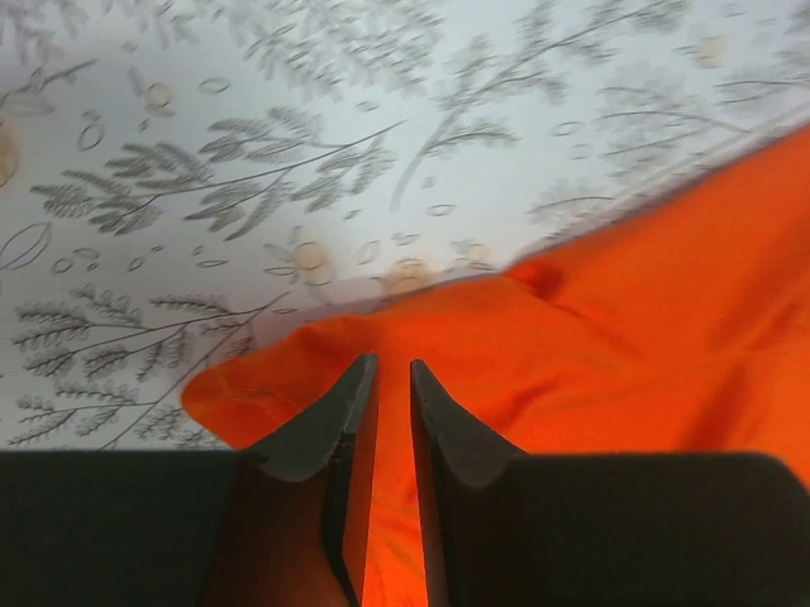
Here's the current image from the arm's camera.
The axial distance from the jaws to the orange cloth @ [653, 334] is 1.9 in.
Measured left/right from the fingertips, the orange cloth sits 4.5 in right.
